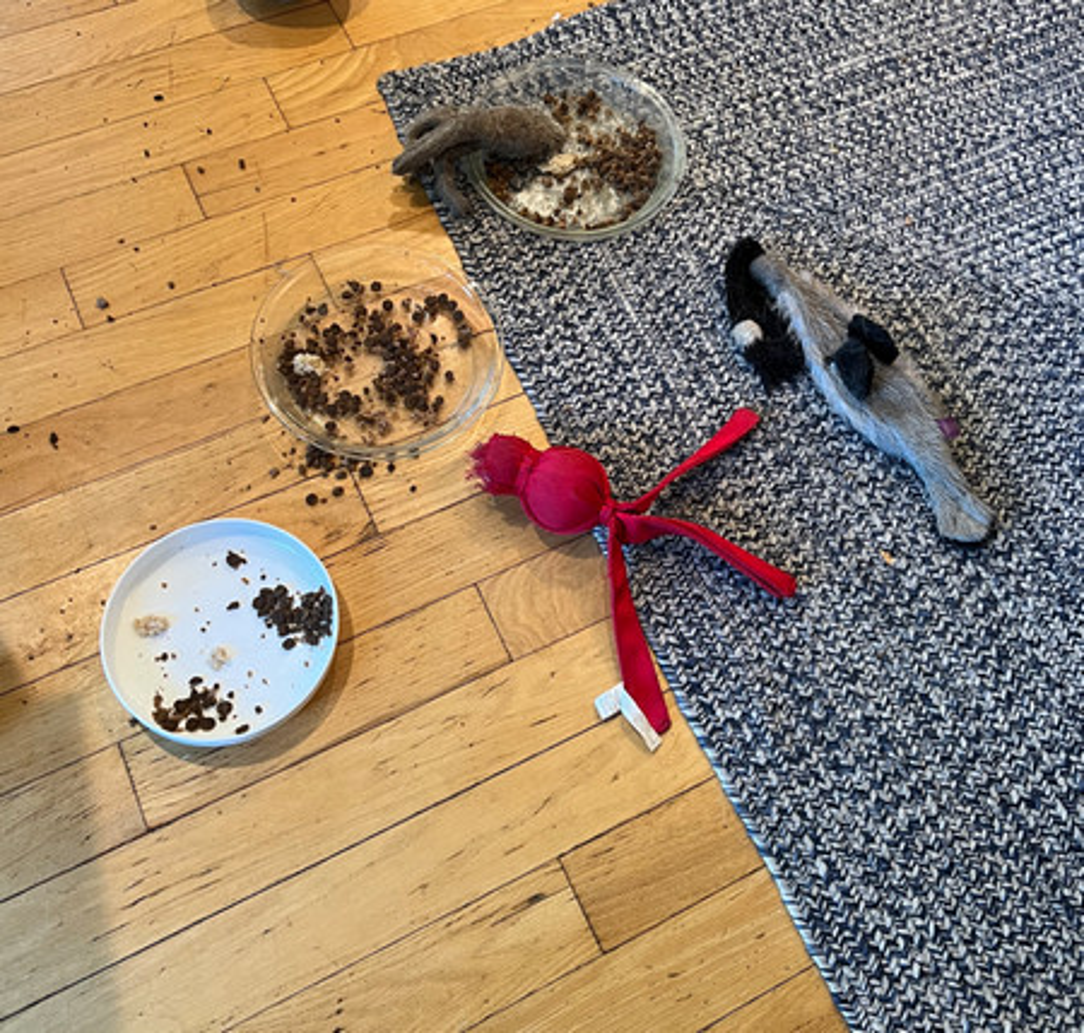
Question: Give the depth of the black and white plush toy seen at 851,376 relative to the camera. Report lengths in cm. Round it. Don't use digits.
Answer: one hundred twenty-four centimetres

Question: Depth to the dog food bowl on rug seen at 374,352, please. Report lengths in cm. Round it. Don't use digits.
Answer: one hundred twenty-eight centimetres

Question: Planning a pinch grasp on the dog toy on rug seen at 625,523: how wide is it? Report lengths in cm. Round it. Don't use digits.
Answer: sixteen centimetres

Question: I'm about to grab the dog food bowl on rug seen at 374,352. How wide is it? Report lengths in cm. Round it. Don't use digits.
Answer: twenty centimetres

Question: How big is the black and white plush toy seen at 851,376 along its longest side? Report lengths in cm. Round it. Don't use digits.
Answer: thirty centimetres

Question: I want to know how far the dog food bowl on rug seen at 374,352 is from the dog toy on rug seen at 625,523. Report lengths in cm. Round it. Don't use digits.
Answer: twenty-six centimetres

